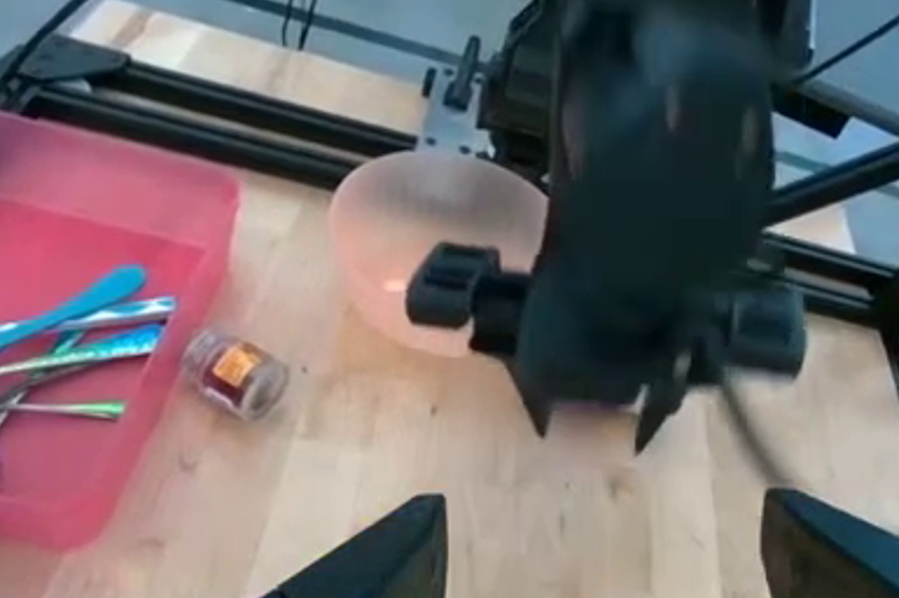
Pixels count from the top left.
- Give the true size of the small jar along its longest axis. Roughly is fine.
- 2 in
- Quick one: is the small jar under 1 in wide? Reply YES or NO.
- NO
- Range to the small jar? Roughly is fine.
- 17 in
